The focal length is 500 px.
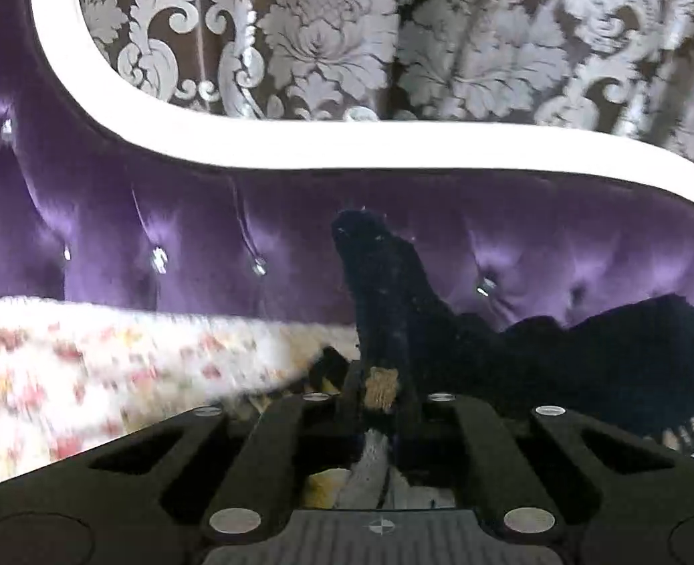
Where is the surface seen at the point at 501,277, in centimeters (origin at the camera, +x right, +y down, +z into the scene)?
(13.0, -0.4, 40.6)

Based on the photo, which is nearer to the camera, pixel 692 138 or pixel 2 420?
pixel 2 420

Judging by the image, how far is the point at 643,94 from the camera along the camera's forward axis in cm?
43.1

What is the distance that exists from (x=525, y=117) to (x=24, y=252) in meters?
0.467

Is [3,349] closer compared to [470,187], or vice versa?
[3,349]

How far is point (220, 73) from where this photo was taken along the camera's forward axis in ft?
1.336

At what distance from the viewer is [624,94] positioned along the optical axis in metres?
0.389

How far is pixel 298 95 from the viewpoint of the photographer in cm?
41.0

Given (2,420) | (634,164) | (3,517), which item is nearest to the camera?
(3,517)

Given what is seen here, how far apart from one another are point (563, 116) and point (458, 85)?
4.23 inches

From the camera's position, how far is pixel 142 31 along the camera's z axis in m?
0.368

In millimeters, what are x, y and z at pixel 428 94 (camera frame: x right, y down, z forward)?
(73, -172, 430)

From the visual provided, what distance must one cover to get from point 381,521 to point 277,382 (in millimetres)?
281

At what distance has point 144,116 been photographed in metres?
0.394

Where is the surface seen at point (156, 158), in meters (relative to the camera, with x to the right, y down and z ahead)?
(-0.162, -0.103, 0.391)

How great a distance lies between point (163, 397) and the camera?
0.309 m

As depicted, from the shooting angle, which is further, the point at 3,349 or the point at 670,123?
the point at 670,123

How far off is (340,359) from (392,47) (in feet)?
0.848

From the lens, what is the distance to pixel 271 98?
1.386 ft

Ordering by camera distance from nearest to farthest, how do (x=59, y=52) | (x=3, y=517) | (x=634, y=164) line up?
(x=3, y=517) → (x=59, y=52) → (x=634, y=164)

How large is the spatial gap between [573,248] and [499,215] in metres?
0.077

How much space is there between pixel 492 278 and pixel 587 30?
0.234m

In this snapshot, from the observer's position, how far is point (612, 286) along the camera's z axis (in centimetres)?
41.3
